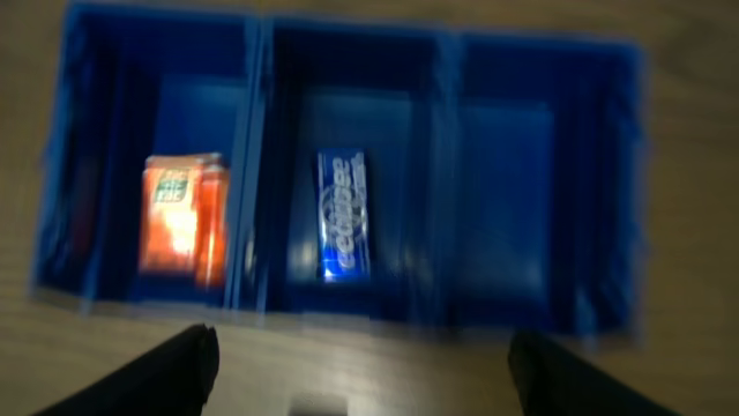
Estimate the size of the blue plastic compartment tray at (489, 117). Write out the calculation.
Actual size ~ 29.4 cm
Edge pixels: (48, 150), (637, 193)
Size in pixels = sqrt((637 - 48)**2 + (193 - 150)**2) = 591 px
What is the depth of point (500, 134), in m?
0.272
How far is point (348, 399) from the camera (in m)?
0.256
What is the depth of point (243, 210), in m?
0.188
